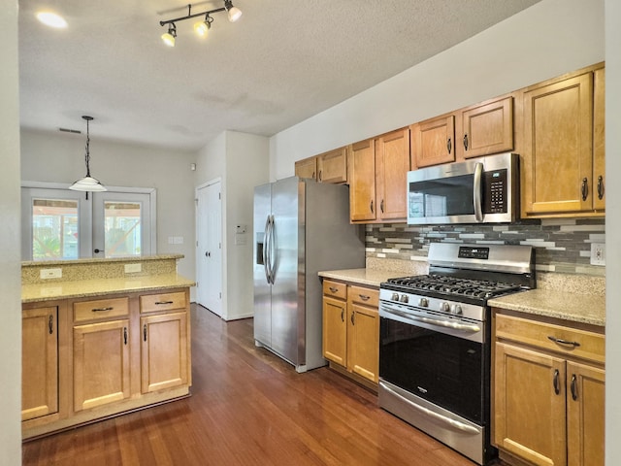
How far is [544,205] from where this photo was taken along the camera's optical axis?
1.93 meters

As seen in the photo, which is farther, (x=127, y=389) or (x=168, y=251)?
(x=168, y=251)

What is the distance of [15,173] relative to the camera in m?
0.73

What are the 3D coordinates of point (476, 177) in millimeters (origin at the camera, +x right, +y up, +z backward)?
(1047, 351, -2158)

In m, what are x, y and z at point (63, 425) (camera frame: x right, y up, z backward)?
(-1.61, -1.26, -2.24)

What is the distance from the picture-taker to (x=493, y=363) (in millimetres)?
1872

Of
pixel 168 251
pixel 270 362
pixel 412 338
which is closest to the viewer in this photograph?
pixel 412 338

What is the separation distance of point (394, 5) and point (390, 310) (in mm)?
2016

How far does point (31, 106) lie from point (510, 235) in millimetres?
4983

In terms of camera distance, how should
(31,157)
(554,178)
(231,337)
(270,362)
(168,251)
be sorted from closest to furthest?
(554,178), (270,362), (231,337), (31,157), (168,251)

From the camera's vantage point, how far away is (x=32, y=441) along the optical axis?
2.12 m

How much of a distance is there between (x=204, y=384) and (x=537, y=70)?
133 inches

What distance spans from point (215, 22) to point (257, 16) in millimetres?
304

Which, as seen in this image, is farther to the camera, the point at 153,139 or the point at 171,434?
the point at 153,139

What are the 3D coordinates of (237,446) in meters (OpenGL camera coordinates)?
(-0.44, -1.29, -2.08)

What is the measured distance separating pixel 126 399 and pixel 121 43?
2.62 metres

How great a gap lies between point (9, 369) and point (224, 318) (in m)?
4.33

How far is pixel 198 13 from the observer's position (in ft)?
7.47

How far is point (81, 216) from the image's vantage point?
5293 millimetres

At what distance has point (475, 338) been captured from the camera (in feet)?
6.25

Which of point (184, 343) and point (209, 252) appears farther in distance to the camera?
point (209, 252)

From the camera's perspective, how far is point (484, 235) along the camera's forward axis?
2486 mm

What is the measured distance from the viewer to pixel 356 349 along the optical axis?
9.20 feet
